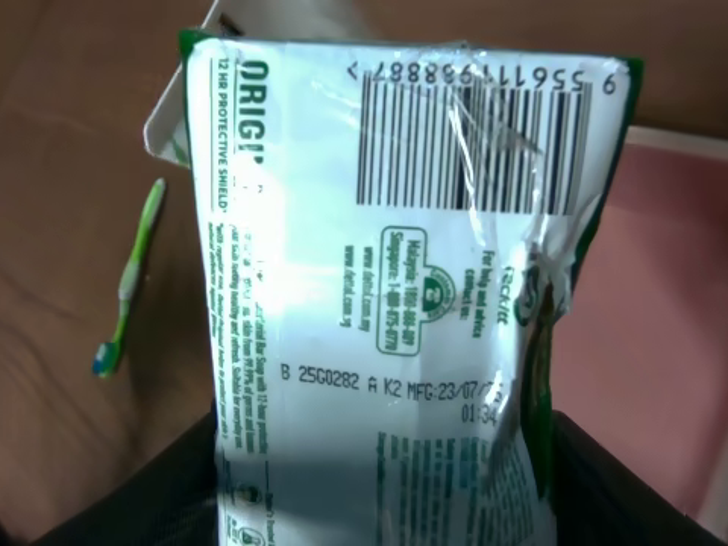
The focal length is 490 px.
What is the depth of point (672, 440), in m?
0.227
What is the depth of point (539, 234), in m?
0.065
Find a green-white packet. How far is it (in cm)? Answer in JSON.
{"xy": [402, 166], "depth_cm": 6.3}
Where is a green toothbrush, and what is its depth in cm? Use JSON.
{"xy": [109, 351], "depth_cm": 41.4}
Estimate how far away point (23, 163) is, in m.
0.608
